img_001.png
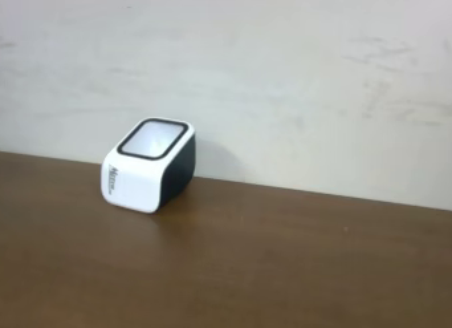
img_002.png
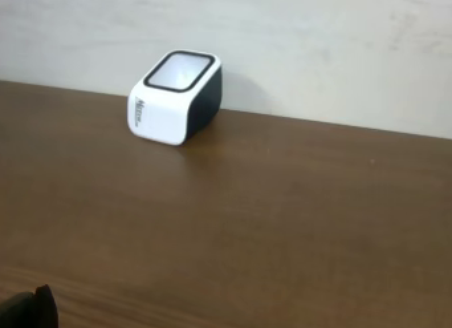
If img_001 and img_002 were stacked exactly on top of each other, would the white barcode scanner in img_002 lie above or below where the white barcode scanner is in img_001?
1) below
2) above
2
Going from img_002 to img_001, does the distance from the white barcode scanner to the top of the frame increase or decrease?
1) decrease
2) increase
2
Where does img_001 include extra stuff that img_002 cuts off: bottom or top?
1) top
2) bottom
1
